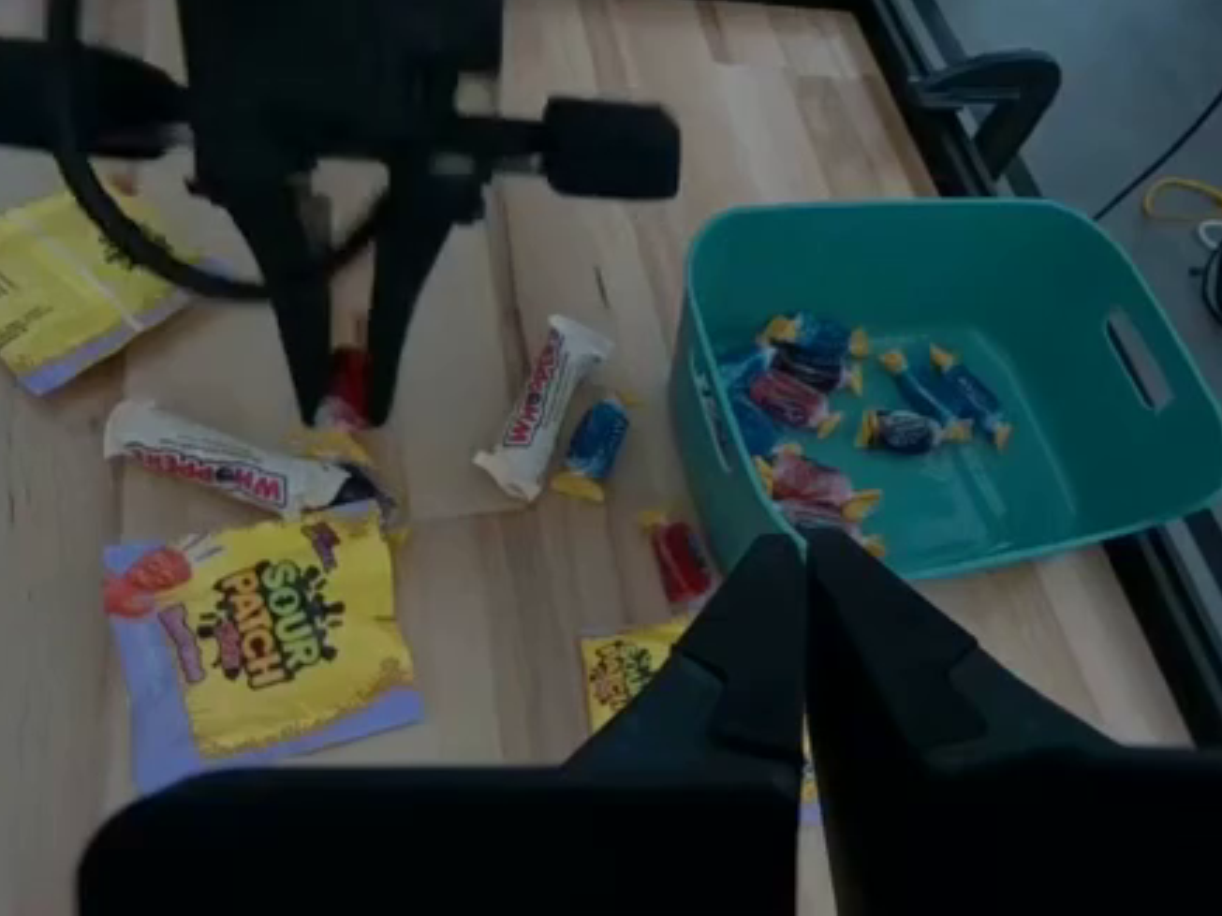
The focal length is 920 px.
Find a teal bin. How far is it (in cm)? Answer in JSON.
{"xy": [998, 279], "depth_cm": 42.0}
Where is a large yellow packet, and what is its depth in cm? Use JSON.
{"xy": [622, 658], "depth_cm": 31.6}
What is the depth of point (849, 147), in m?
0.499
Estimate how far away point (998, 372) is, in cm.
43.6
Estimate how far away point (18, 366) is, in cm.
30.5
